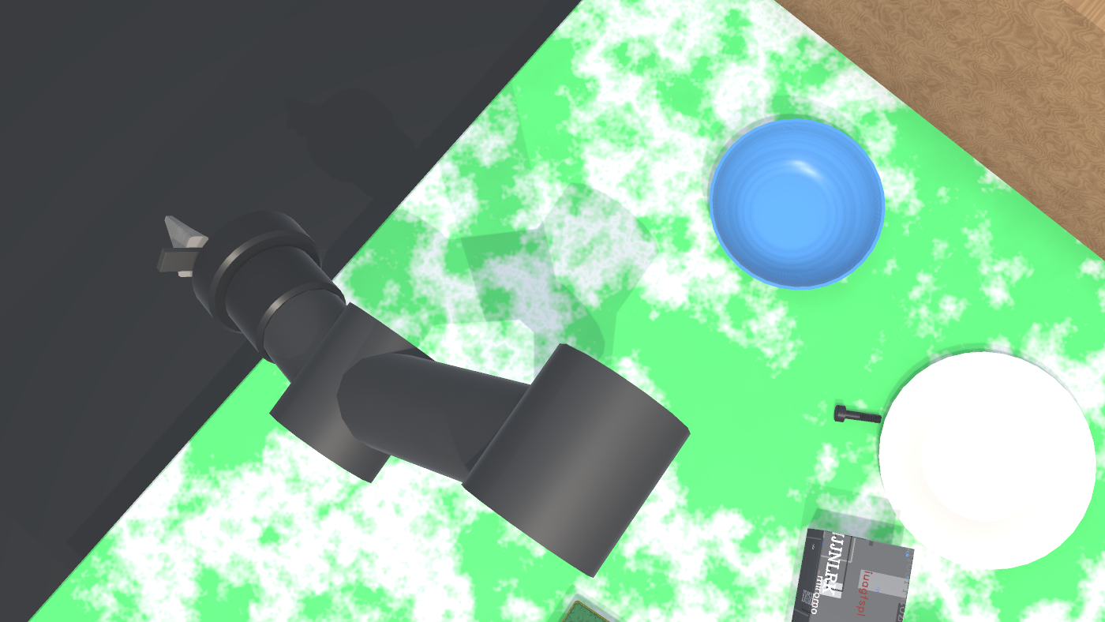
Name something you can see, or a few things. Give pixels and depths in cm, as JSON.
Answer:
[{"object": "plate", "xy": [987, 460], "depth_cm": 111.6}, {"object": "bowl", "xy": [797, 204], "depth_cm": 115.3}]

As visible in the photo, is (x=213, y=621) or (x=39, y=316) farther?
(x=39, y=316)

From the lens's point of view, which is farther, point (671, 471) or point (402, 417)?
point (671, 471)

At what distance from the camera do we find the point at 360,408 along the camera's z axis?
704 millimetres

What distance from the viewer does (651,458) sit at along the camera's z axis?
56.9cm

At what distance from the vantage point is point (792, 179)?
1157 millimetres

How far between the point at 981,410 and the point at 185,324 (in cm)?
123.7

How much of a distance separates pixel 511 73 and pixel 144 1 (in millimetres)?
603

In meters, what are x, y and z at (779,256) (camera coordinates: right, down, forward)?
(0.211, -0.051, 1.145)

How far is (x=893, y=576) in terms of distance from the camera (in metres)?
1.033

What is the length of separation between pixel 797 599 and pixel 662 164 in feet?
1.366

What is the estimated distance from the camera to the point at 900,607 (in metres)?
1.029

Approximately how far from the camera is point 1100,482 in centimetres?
111.6

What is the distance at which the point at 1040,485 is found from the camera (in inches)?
43.77

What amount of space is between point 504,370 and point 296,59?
3.329 ft

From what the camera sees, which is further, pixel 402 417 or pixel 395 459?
pixel 395 459

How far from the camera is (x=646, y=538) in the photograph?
1112 millimetres

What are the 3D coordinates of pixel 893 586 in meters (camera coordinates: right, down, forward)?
(0.286, 0.230, 1.032)
